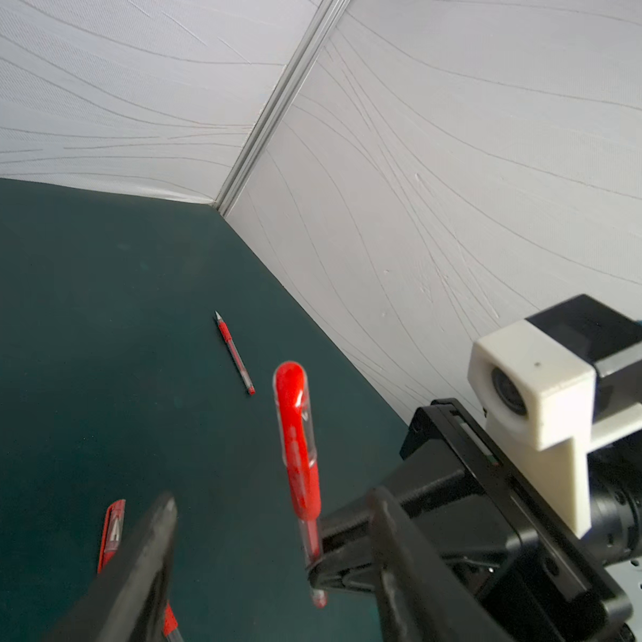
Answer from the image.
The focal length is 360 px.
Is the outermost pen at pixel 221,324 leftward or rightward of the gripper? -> left
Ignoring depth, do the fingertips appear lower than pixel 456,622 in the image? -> no
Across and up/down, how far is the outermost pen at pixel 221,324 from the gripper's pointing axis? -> 7.2 centimetres to the left, then 16.3 centimetres down
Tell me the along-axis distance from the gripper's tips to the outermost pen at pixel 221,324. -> roughly 39.2 centimetres
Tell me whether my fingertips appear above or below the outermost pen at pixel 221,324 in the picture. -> below
